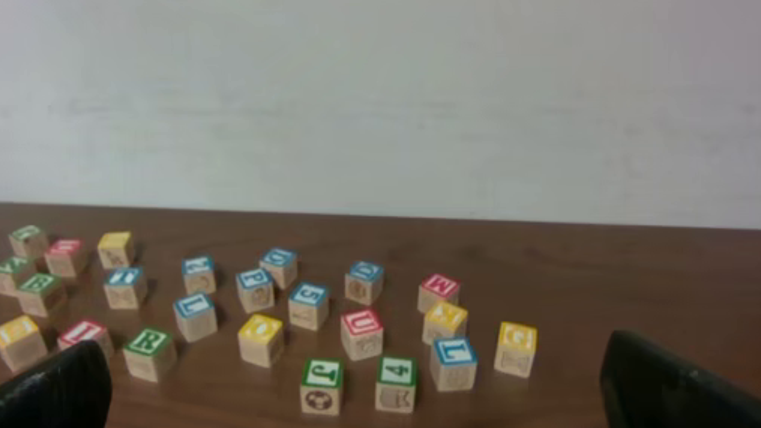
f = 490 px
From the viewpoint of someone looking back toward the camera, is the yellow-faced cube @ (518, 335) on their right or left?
left

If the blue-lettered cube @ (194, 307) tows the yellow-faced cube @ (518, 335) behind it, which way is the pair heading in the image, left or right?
left

